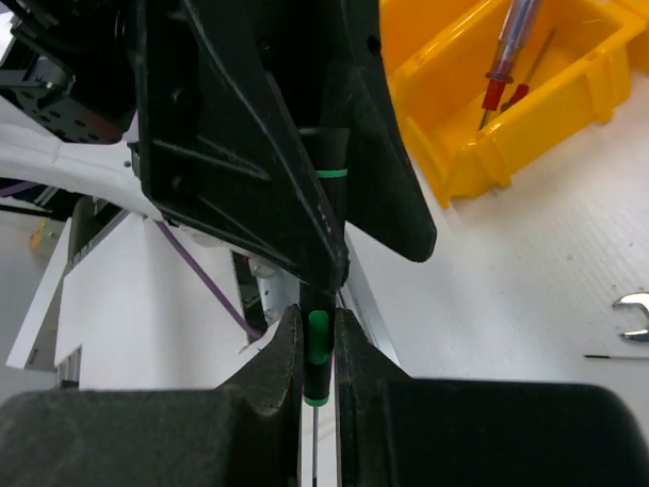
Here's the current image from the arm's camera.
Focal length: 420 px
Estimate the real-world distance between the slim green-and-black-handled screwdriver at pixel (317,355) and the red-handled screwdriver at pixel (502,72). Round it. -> They're about 13 in apart.
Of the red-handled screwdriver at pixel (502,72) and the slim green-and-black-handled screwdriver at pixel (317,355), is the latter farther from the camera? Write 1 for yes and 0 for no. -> 0
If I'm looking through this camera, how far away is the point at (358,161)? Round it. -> That's 6 in.
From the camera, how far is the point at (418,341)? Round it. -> About 14 in.
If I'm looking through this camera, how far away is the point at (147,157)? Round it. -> The depth is 5 in.
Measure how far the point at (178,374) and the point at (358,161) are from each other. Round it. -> Somewhere around 19 in.
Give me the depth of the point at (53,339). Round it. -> About 39 in.
